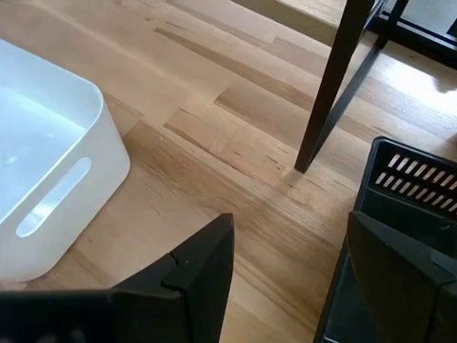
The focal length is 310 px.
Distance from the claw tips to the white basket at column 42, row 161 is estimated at 0.255 metres.
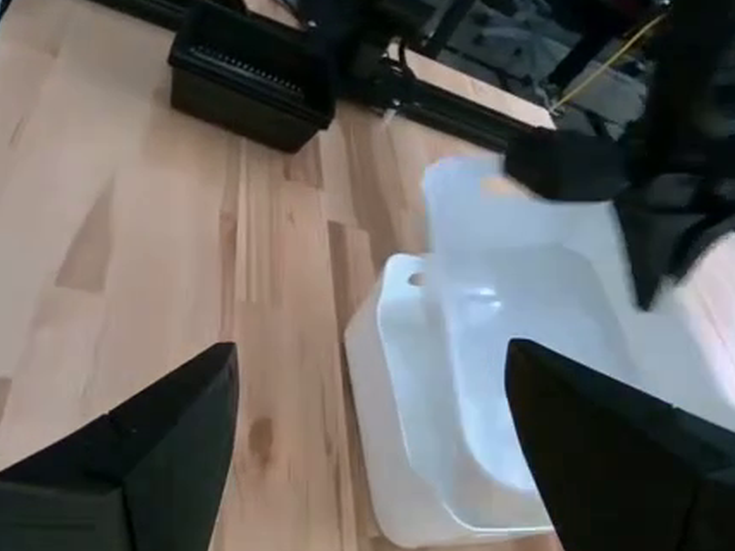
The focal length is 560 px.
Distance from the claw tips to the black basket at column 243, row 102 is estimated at 0.442 metres.
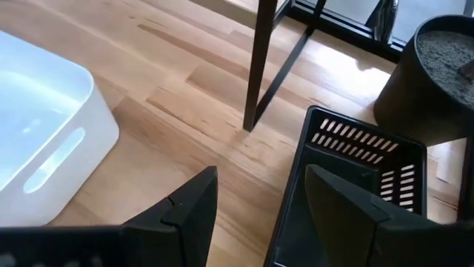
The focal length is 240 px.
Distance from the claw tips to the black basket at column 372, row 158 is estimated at 0.195 metres.
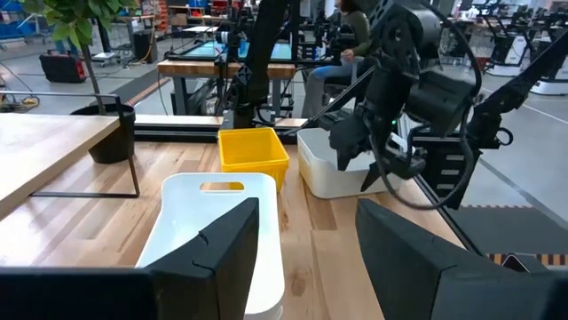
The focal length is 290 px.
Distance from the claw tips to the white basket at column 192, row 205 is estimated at 0.341 metres.
